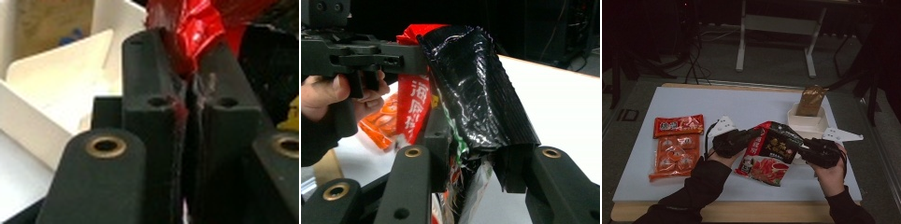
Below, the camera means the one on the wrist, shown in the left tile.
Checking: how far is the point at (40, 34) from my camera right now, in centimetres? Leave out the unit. 37.8
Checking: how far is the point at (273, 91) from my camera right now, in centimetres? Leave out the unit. 13.0
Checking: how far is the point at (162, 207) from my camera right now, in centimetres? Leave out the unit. 8.2
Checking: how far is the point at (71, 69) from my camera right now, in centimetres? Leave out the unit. 40.3
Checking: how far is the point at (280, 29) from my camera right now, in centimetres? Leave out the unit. 12.6
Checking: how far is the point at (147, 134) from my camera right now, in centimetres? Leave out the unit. 8.0
